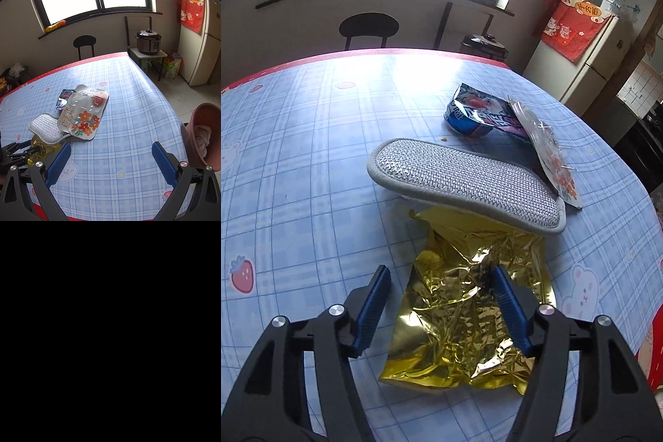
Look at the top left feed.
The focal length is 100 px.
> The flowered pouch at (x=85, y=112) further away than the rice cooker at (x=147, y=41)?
No.
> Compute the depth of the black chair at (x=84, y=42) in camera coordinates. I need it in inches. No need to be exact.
The camera is 32 inches from the black chair at (x=84, y=42).
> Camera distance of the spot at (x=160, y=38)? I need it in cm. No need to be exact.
Around 83 centimetres.
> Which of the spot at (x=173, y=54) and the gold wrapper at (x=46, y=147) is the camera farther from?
The spot at (x=173, y=54), I'd say.
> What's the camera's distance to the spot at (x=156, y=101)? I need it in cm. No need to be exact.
Roughly 25 centimetres from the viewpoint.
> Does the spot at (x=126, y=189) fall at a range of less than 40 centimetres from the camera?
Yes.
